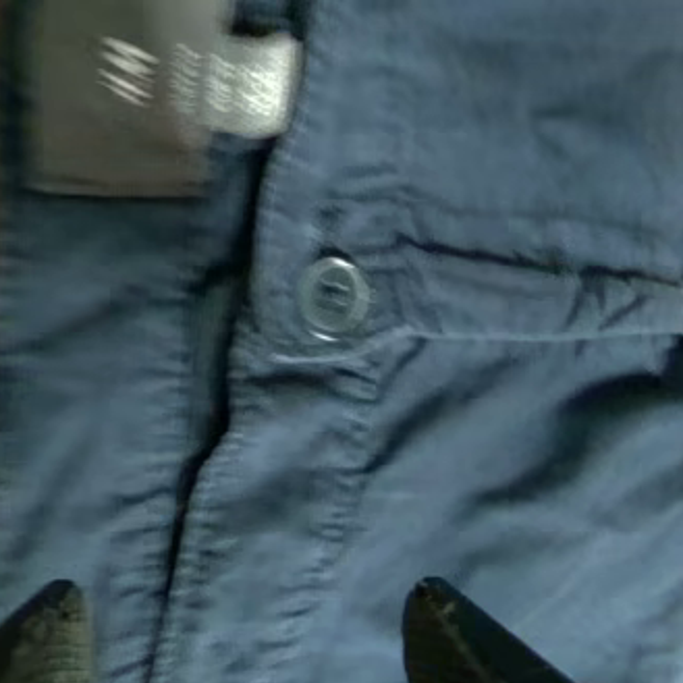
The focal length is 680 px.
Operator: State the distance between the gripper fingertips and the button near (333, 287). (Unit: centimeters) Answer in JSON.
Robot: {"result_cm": 8.3}
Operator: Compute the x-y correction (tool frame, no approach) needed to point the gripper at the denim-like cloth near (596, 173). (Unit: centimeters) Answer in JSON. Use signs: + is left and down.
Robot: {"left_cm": -10.7, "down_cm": -3.8}
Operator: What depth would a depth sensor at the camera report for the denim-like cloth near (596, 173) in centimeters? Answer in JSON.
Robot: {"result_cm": 20.4}
